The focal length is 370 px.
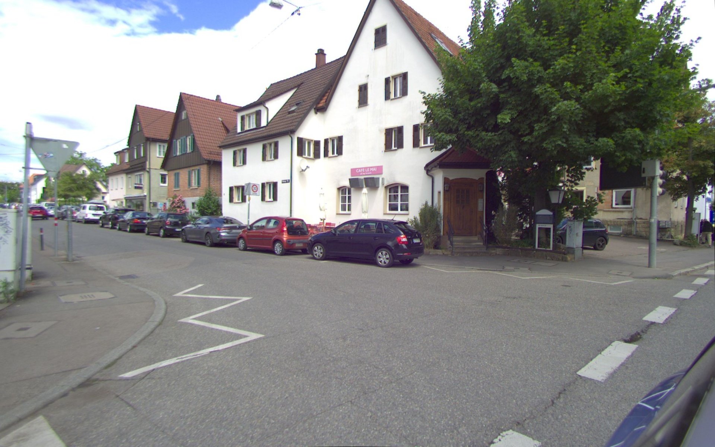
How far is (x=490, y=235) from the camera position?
55.5 feet

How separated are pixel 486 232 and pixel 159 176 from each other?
35160 millimetres

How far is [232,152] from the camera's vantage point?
2553cm

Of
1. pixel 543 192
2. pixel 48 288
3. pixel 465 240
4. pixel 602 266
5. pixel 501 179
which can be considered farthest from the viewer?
pixel 501 179

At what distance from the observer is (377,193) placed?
19.2 meters

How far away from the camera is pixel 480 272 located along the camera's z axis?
34.4 feet

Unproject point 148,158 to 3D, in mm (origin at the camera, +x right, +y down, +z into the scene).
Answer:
(-21057, -6010, 38013)

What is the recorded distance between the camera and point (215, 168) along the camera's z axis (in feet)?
95.7

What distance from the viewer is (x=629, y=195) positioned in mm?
33140

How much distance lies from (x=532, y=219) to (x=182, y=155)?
27731 mm

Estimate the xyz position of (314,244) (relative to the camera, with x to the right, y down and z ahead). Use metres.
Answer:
(-1.32, 0.85, 12.87)

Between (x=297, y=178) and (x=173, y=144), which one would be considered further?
(x=173, y=144)

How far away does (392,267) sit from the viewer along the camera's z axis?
433 inches

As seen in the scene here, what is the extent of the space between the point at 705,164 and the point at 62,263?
29.5 m

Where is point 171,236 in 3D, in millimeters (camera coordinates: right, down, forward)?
(-10635, 963, 21645)

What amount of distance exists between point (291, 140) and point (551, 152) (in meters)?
13.9

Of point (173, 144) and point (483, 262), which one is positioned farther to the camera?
point (173, 144)

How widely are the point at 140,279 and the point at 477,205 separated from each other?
12.6m

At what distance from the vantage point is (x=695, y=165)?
20.4 m

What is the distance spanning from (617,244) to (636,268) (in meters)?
10.2

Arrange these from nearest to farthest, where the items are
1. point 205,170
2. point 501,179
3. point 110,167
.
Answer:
point 501,179 → point 205,170 → point 110,167

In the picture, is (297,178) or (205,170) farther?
(205,170)

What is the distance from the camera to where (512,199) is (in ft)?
56.2
